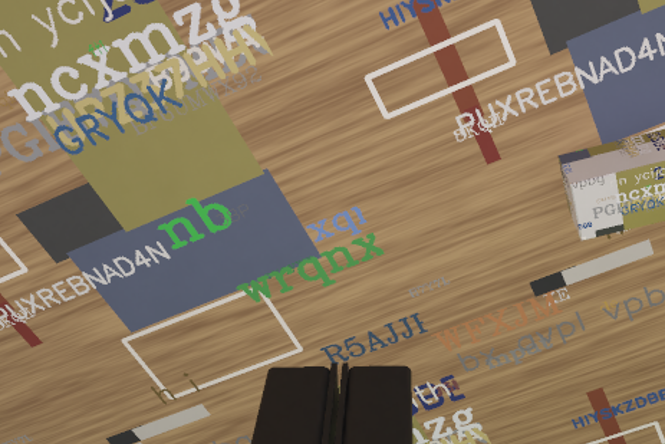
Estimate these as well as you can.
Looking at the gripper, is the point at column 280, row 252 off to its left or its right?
Left.
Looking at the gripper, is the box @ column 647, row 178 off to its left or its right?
Right.
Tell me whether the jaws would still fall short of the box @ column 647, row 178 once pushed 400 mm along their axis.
No.
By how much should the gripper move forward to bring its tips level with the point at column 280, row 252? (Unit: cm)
About 30 cm.
